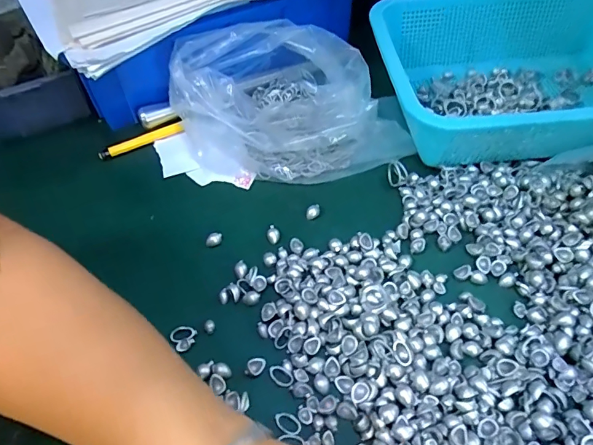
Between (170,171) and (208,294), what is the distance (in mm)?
132

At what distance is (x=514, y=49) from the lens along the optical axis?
45.2cm

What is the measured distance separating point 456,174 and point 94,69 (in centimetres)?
29.3

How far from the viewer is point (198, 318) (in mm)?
304

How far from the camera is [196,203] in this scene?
0.373m

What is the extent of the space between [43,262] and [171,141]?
20.8cm

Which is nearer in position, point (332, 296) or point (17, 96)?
point (332, 296)

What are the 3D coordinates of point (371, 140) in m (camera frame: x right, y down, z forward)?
(0.066, -0.072, 0.389)

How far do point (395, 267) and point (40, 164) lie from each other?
35.6cm

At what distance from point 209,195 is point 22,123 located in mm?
204

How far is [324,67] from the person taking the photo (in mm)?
403

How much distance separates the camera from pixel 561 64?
0.448 metres

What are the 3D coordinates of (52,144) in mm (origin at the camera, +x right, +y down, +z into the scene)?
(-242, -77, 442)

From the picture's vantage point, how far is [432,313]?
0.954 feet

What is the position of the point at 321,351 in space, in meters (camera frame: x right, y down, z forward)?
(0.016, 0.083, 0.284)

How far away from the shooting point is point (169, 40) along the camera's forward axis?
0.359 meters

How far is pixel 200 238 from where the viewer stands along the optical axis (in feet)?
1.140

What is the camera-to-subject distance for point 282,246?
33.6 centimetres

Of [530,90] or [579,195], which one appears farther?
[530,90]

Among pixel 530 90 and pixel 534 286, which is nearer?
pixel 534 286

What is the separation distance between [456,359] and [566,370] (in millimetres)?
64

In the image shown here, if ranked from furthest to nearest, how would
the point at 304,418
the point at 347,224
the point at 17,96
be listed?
1. the point at 17,96
2. the point at 347,224
3. the point at 304,418

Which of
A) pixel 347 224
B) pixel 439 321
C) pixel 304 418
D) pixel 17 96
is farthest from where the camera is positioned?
pixel 17 96
